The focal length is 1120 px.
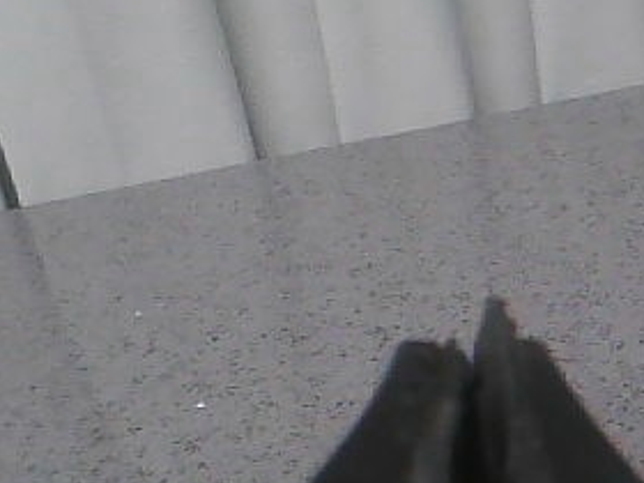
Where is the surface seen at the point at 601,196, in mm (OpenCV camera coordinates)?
(149, -23, 590)

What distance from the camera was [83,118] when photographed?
734 mm

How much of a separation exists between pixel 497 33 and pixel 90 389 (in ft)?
1.183

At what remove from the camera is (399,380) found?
0.111 meters

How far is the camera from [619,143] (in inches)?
25.71

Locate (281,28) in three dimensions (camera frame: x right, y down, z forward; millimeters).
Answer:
(-26, -136, 726)

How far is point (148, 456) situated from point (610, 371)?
186 millimetres

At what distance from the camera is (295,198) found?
68.3 cm

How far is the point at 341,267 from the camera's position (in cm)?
58.3

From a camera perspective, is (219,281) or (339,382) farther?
(219,281)

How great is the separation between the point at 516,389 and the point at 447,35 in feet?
2.097

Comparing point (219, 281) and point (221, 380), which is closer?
point (221, 380)

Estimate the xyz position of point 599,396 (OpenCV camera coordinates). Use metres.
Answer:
(0.107, 0.060, 0.431)

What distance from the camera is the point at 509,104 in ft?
2.468

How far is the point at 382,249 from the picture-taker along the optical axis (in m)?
0.592

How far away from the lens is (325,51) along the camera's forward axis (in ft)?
2.370

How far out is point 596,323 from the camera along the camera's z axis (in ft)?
1.572

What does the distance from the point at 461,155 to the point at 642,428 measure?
307 millimetres

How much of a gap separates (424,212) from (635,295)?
0.159m

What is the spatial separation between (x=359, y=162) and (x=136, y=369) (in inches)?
9.25
